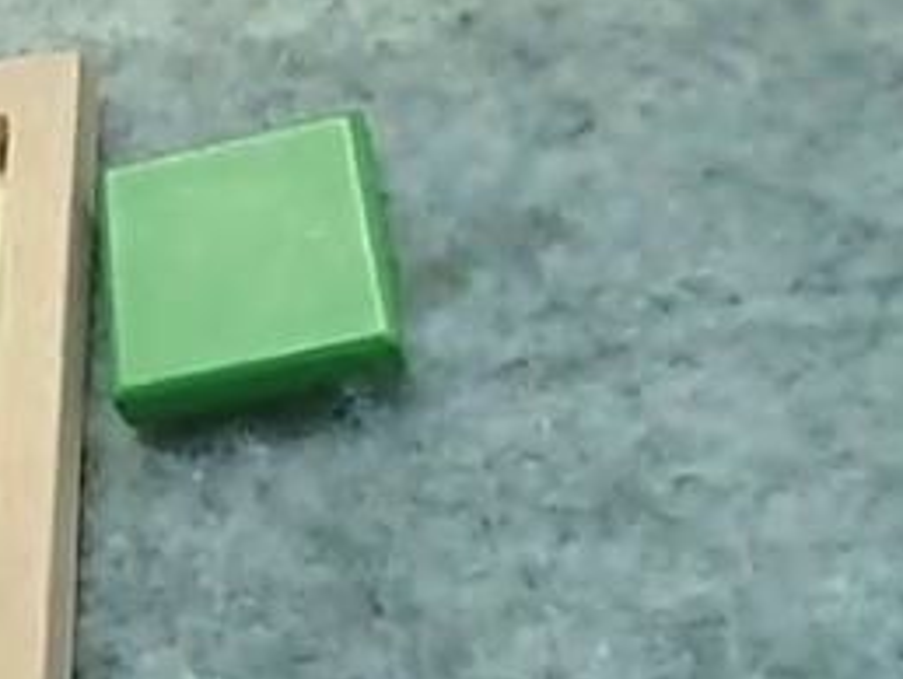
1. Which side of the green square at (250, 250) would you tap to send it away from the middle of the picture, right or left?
Right
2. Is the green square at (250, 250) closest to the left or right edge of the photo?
Left
